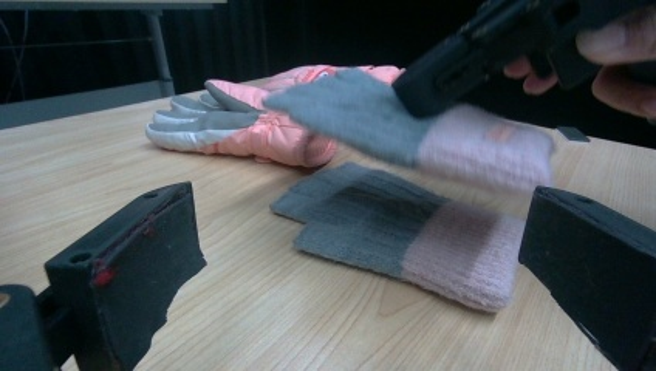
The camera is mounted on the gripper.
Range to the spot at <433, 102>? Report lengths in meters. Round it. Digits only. 0.17
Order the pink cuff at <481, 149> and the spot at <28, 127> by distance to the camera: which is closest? pink cuff at <481, 149>
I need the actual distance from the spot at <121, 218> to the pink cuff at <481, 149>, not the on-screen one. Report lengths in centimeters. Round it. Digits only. 13
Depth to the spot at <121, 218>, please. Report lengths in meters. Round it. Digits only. 0.07
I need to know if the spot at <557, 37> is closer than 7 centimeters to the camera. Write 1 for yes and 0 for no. 0
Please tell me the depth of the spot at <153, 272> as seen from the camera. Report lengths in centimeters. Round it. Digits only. 7
